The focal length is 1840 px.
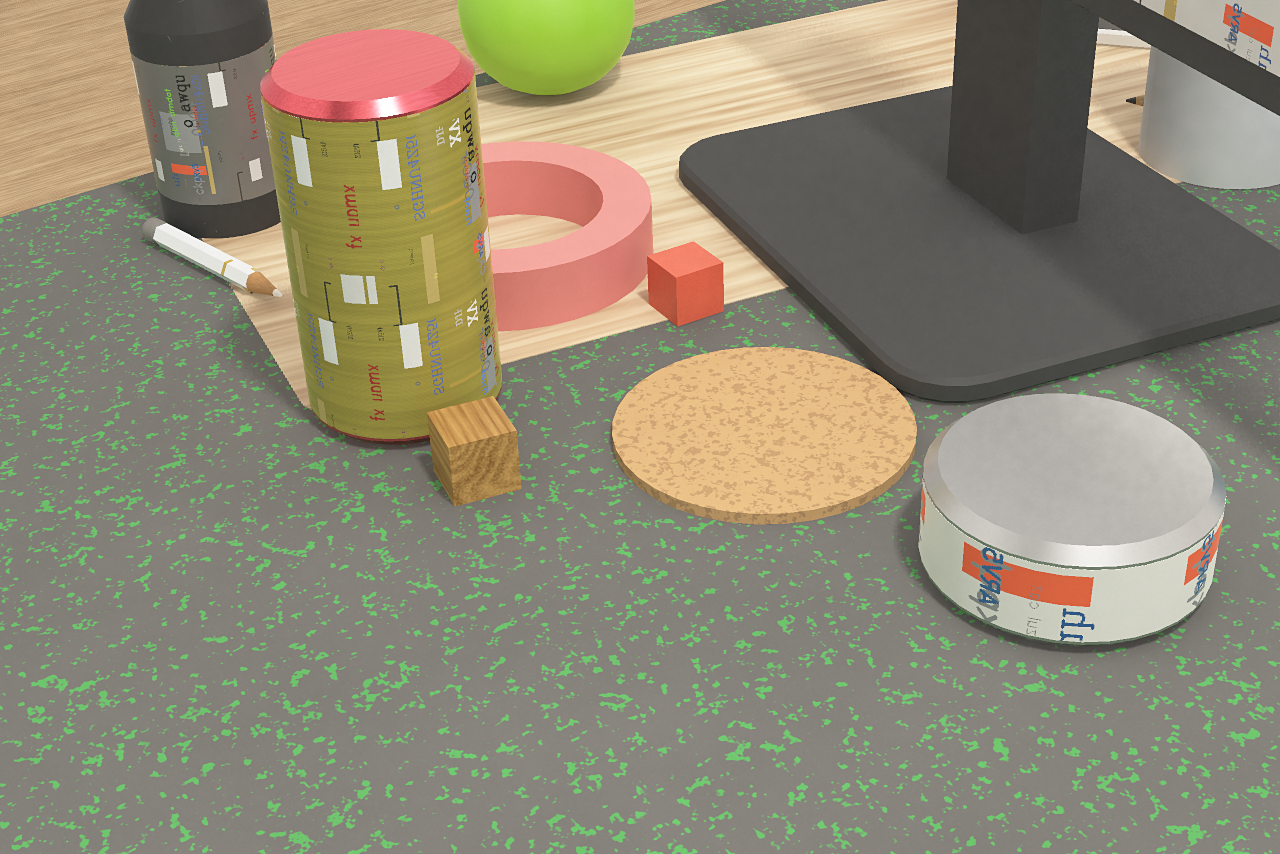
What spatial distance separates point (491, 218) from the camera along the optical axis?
74.7cm

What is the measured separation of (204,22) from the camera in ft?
2.28

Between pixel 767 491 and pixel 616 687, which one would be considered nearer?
pixel 616 687

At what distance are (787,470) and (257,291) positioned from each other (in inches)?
9.07

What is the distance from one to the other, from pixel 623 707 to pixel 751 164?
322 millimetres

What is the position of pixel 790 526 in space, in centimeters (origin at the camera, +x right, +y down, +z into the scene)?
(4.6, 3.1, 56.5)

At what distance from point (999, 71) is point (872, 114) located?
4.57 inches

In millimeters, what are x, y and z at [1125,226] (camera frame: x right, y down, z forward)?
(185, -76, 700)

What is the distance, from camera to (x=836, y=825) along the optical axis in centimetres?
45.9

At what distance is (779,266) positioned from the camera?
0.69m

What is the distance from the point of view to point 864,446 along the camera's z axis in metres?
0.59

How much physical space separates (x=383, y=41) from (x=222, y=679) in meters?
0.21

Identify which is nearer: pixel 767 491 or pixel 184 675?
pixel 184 675

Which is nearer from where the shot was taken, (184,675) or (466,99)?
(184,675)

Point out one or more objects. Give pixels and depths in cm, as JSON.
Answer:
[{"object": "coaster", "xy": [764, 435], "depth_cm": 60.0}, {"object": "cube", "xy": [474, 450], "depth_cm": 57.2}]

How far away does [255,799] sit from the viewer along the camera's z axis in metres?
0.47

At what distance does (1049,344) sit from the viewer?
0.63 metres

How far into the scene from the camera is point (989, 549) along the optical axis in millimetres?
503
